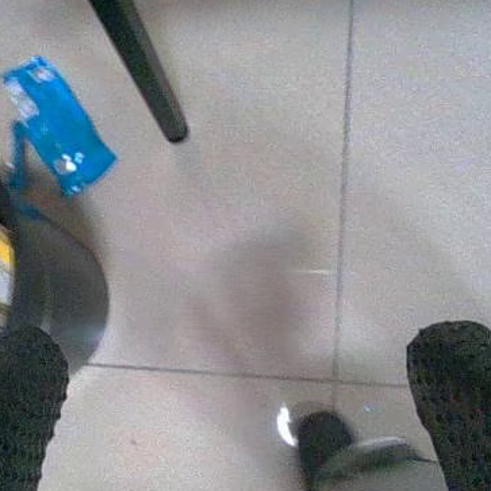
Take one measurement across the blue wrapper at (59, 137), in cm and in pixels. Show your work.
Physical size ~ 14.4 cm
Edges: (13, 69), (90, 183)
Apparent size = sqrt((90 - 13)**2 + (183 - 69)**2) = 138 px
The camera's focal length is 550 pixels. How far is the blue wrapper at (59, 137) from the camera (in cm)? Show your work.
Depth = focal length * physical size / apparent size = 550 * 14.4 / 138 = 57.4 cm
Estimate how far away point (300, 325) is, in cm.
57.0
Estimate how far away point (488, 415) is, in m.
0.075
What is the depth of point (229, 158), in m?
0.589
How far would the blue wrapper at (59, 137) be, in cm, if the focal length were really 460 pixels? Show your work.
Depth = focal length * physical size / apparent size = 460 * 14.4 / 138 = 48.0 cm
